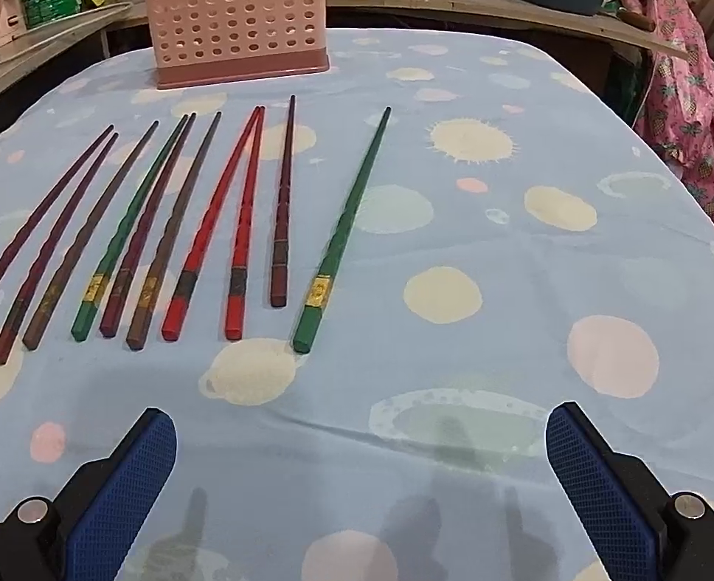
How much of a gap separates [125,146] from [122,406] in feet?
0.809

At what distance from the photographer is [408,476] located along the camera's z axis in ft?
0.483

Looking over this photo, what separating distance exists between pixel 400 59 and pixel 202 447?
17.62 inches

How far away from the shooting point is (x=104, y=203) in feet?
0.872

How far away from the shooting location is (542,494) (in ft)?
0.457

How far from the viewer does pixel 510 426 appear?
0.522 feet

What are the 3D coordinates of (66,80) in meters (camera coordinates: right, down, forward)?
(-0.415, -0.295, 0.503)

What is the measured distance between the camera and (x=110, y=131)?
0.350 metres

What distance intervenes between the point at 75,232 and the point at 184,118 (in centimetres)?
15.1

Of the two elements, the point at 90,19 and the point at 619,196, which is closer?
the point at 619,196

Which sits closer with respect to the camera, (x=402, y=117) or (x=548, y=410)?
(x=548, y=410)

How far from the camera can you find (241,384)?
17.5 cm

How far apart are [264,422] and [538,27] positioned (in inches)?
32.99

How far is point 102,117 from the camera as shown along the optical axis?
0.376 m

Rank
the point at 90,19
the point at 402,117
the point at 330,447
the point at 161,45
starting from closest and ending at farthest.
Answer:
1. the point at 330,447
2. the point at 402,117
3. the point at 161,45
4. the point at 90,19

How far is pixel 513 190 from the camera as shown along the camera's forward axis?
268 millimetres

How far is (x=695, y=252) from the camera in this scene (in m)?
0.228

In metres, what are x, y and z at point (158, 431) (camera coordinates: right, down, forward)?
(-0.049, 0.035, 0.102)

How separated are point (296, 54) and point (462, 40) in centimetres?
25.5

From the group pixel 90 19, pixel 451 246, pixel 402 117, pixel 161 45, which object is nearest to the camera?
pixel 451 246

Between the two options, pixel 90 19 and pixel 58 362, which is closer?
pixel 58 362

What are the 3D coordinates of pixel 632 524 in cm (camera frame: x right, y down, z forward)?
(5.1, 4.4, 6.5)

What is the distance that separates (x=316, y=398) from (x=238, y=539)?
61 millimetres
